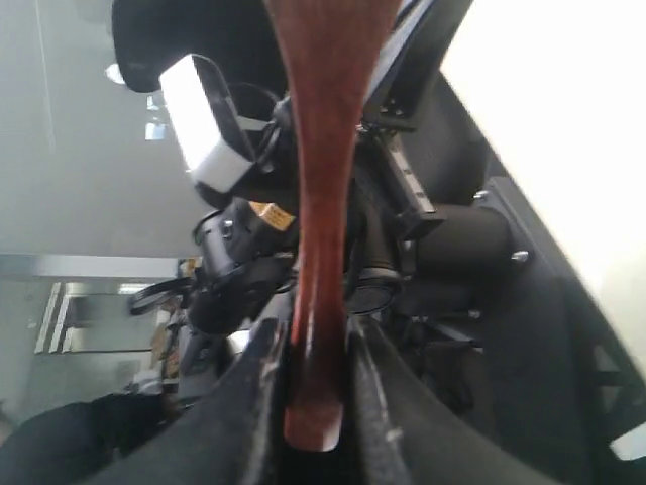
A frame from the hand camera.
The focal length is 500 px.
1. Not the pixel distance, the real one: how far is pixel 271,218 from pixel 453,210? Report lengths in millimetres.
166 millimetres.
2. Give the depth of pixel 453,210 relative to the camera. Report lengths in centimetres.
39.7 centimetres.
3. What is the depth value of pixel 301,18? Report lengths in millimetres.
75 millimetres.
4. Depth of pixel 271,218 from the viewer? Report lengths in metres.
0.301 metres.
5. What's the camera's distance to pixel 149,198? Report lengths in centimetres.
194.8 centimetres.
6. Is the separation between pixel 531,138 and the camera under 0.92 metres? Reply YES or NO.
YES.
